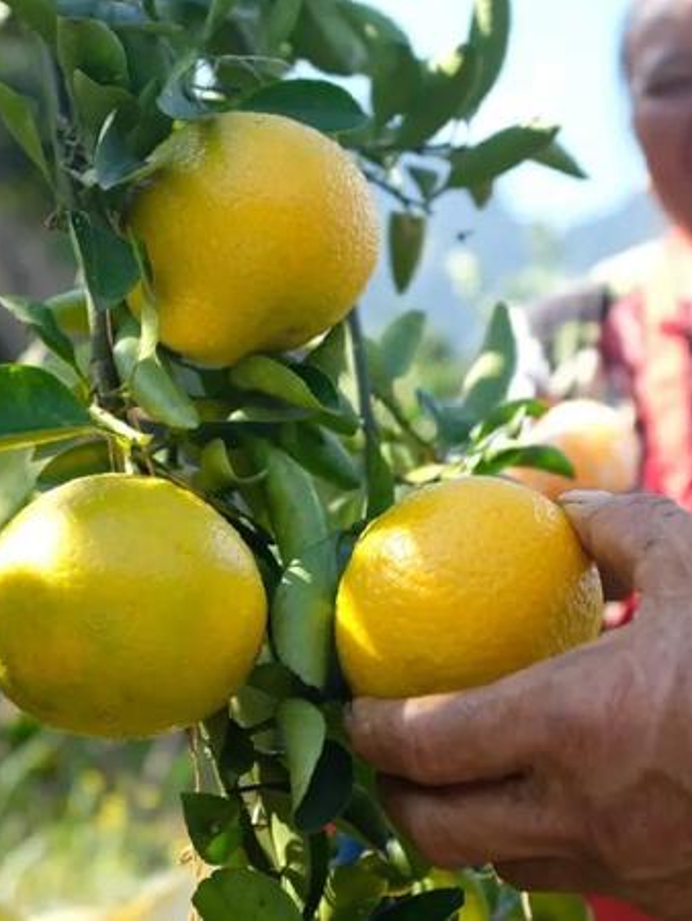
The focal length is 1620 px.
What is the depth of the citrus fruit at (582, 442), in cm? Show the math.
Opposite edges: (510, 470), (637, 469)
Real size ≈ 6.3 cm
Size in the image = √((637 − 510)² + (470 − 469)²) = 127 px
Depth = focal length × real size ÷ size in the image = 1620 × 6.3 ÷ 127 = 80.4 cm
